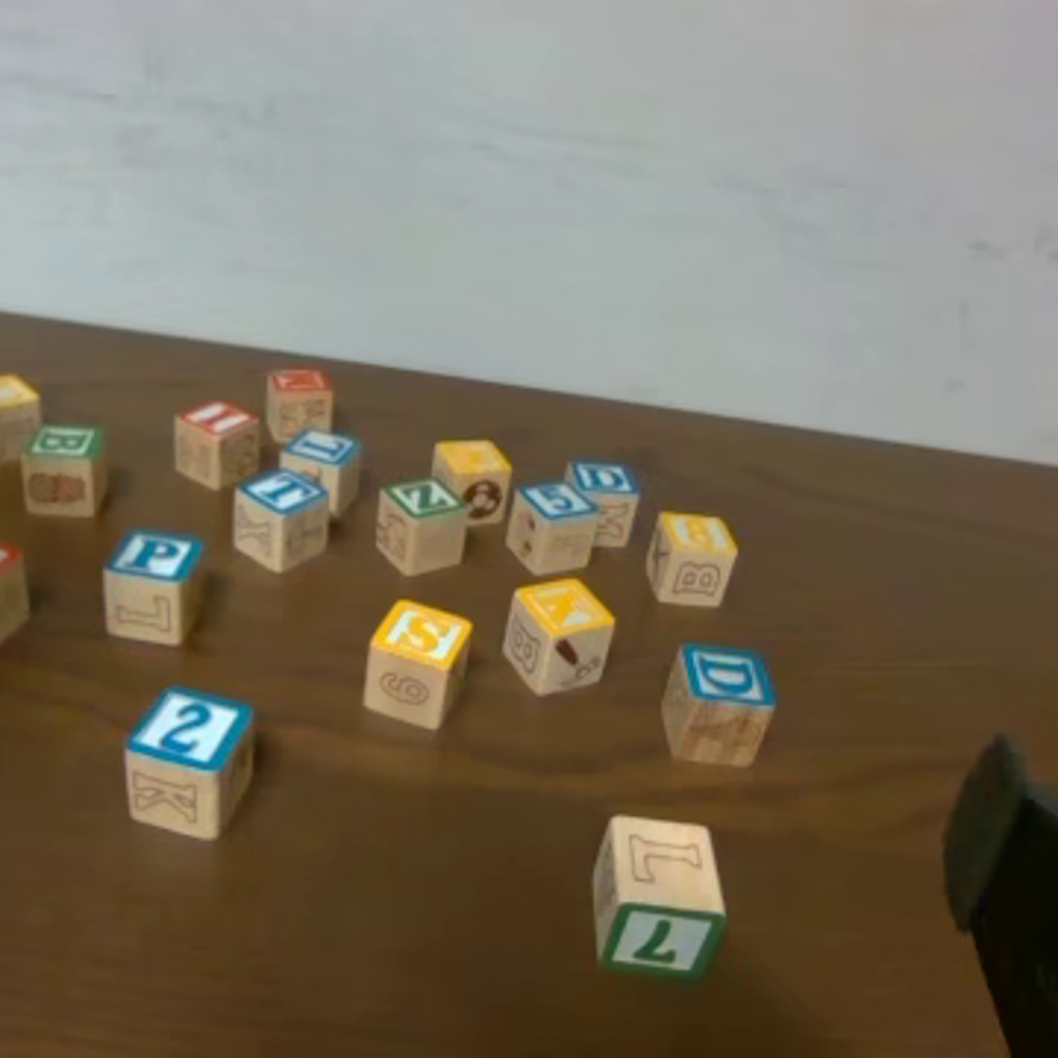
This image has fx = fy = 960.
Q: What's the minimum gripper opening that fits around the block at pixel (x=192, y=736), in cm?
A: 3.9cm
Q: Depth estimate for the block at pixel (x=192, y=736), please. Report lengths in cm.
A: 28.3cm
